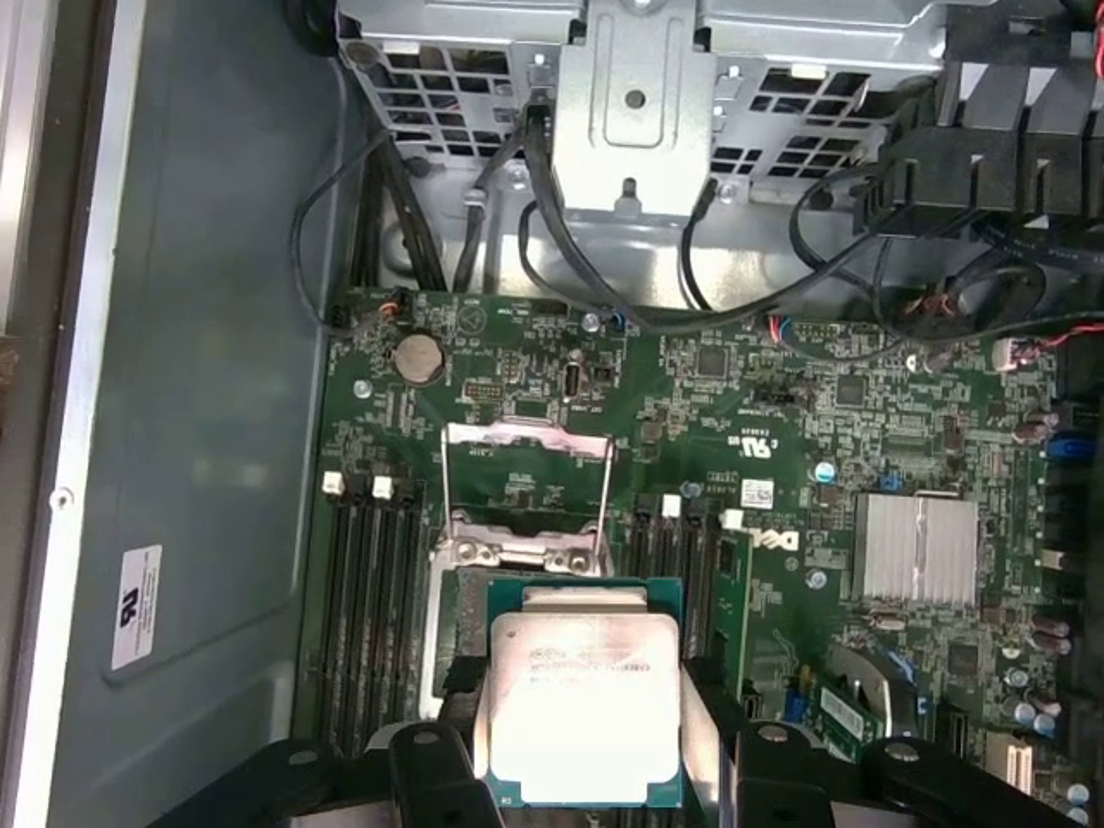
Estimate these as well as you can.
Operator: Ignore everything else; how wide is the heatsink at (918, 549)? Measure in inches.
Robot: That'd be about 1.9 in.
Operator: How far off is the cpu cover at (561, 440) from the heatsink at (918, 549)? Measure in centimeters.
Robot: About 14.8 cm, straight-line.
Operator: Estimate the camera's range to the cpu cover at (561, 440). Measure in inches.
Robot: Estimated at 11.2 in.
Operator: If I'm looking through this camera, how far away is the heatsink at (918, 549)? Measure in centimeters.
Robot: It's about 26.8 cm away.
